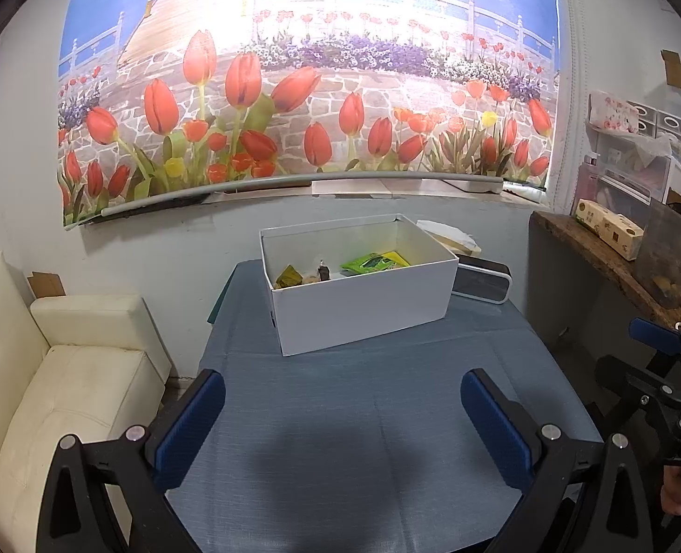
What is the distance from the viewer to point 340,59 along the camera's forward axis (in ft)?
1.576

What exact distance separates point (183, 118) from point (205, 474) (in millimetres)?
649

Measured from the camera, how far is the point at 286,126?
1.801 feet

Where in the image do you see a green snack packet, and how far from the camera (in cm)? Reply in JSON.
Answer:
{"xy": [374, 262], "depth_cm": 54.6}

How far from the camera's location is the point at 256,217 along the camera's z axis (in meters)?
0.675

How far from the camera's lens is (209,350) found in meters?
0.407

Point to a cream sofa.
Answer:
[62, 384]

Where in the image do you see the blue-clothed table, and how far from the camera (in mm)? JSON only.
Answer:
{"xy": [350, 422], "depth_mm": 313}

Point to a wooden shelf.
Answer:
(597, 255)

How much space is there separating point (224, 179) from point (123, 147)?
0.282 m

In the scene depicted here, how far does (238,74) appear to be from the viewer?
461 mm

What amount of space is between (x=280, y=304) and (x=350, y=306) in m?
0.098

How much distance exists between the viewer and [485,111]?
0.588 metres

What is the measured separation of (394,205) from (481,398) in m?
0.650

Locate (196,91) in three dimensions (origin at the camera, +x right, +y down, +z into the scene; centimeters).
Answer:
(-30.8, -39.7, 45.9)

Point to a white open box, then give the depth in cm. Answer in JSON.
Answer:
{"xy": [364, 310], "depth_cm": 40.3}

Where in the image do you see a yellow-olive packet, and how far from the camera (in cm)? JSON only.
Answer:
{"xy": [288, 276], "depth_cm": 52.0}

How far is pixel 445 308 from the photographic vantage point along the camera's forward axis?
0.465 metres

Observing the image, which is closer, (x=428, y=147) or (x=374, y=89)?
(x=374, y=89)

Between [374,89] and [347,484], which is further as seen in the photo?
[374,89]

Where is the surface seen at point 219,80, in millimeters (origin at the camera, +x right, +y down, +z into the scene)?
(-255, -417, 459)

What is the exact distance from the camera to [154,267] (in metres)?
0.699

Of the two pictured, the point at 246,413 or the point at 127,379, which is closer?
the point at 246,413
